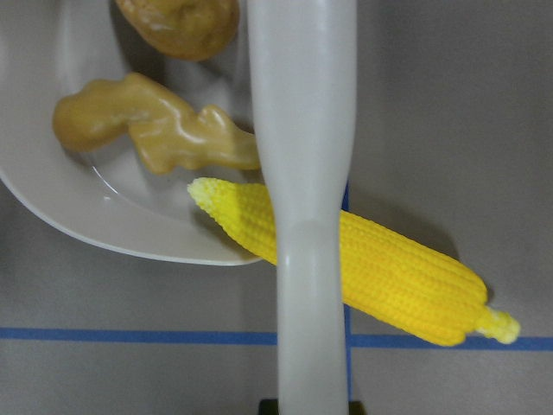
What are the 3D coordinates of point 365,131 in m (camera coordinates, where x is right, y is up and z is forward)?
(0.055, 0.046, 0.247)

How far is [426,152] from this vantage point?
24.5cm

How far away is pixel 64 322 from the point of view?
312 millimetres

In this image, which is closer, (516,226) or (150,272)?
(516,226)

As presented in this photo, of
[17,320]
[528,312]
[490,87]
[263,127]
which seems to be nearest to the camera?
[263,127]

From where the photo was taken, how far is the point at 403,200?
0.253 m

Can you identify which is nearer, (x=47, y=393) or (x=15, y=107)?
(x=15, y=107)

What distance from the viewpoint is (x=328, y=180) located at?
131mm

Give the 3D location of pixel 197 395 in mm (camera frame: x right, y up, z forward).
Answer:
(-62, -146, 309)

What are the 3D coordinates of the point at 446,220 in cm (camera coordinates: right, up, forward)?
(10.7, -0.9, 25.2)

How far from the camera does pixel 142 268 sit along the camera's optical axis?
291 mm

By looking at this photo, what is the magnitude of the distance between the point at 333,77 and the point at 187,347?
0.243 metres

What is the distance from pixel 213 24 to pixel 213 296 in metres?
0.179

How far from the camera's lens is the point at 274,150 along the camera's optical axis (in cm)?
13.2

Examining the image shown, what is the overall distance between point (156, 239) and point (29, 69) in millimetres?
131

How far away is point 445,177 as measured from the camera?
247 millimetres

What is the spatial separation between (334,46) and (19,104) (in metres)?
0.210

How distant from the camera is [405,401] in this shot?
0.285m

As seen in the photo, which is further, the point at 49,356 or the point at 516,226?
the point at 49,356

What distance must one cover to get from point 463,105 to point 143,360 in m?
0.288

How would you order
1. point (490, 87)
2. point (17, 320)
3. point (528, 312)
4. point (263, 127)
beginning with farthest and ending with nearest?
1. point (17, 320)
2. point (528, 312)
3. point (490, 87)
4. point (263, 127)

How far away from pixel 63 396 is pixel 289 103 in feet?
1.083

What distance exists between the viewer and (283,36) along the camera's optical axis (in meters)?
0.127
